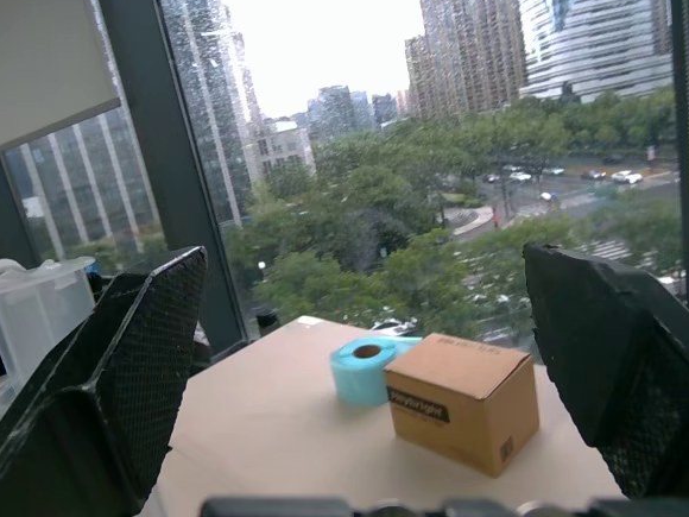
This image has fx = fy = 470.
Check whether the width of the cardboard box located at 463,398 is under 20 cm. Reply YES or NO. -> YES.
What's the depth of the cardboard box located at 463,398 in this frame, in centimetres? Round it. -> About 42 cm.
